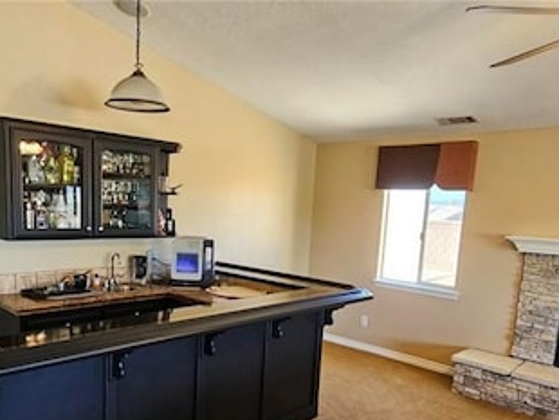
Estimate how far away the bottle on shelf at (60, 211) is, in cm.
334.4
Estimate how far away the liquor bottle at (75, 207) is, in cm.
340.4
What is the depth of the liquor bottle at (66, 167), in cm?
332.0
